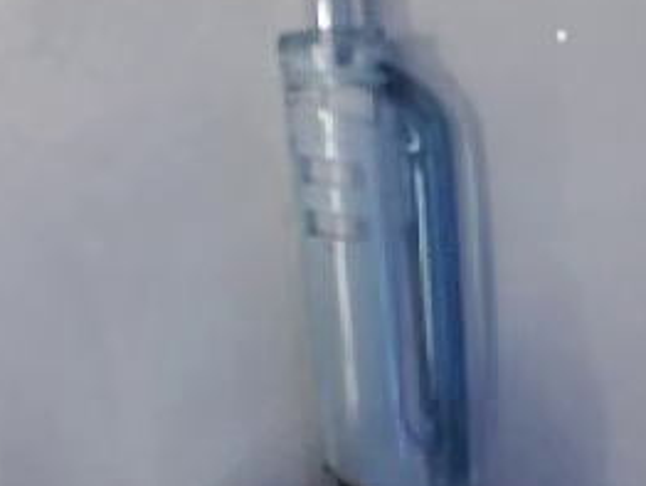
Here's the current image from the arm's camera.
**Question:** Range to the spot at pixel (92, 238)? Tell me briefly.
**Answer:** It's 5.1 inches away.

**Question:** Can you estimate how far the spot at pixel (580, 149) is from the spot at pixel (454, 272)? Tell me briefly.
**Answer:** That's roughly 0.7 inches.

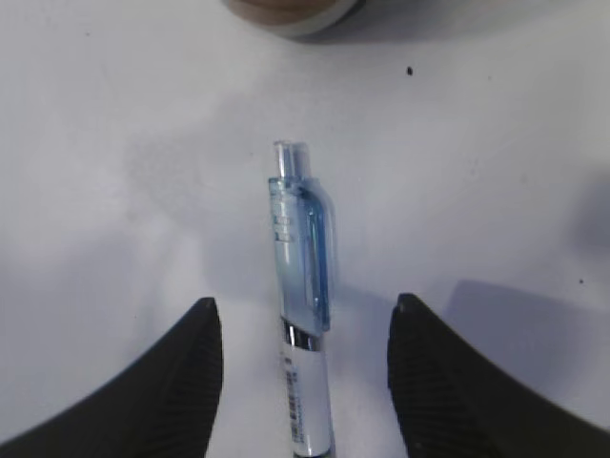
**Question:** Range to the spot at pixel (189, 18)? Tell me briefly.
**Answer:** It's 6.0 inches away.

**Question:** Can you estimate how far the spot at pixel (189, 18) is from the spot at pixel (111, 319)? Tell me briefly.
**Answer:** That's roughly 4.1 inches.

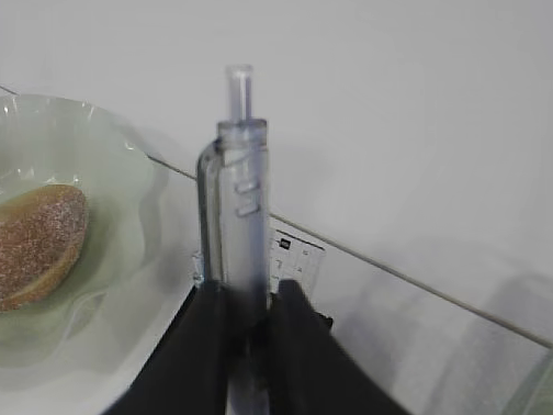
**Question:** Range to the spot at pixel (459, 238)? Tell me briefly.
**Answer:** It's 16.2 inches away.

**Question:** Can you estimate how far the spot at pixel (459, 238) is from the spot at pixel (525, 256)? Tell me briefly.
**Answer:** That's roughly 1.8 inches.

